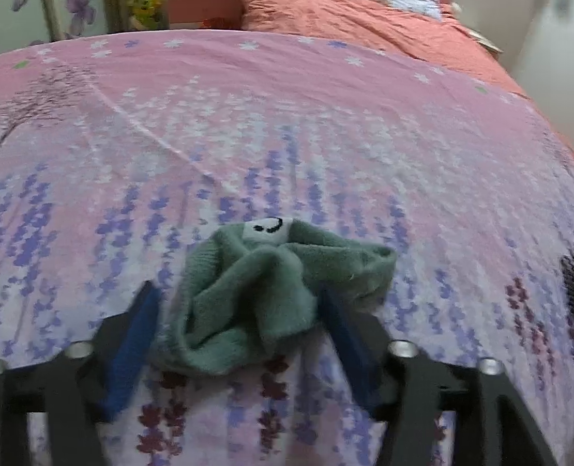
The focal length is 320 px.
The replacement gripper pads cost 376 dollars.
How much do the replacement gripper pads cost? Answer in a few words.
376 dollars
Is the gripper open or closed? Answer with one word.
Open
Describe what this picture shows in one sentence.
A crumpled green cloth lies on a pink and purple floral-patterned surface, with two dark gripper fingers in front of it and some orange fabric in the background.
How far into the scene is the surface at x=302, y=47, counting from the camera? Reply in plain English.
28.9 cm, roughly.
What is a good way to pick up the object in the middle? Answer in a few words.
Pinch a raised fold gently
Say the depth of the surface at x=386, y=298. Reply in plain English.
Estimated at 14.0 cm.
